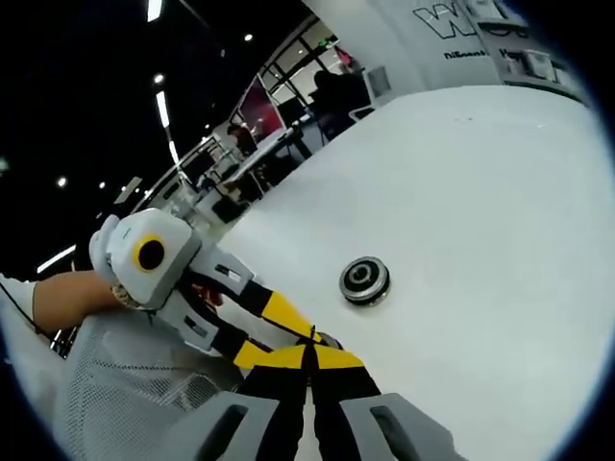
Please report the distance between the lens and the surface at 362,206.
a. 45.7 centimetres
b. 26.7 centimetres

b.

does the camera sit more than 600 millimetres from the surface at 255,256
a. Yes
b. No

b.

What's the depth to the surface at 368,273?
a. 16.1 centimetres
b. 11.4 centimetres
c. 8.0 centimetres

a.

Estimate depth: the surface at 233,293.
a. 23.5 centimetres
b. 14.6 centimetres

b.

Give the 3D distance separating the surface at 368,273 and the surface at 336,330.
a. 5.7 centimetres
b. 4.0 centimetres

a.

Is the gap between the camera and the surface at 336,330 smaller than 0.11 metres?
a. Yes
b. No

b.

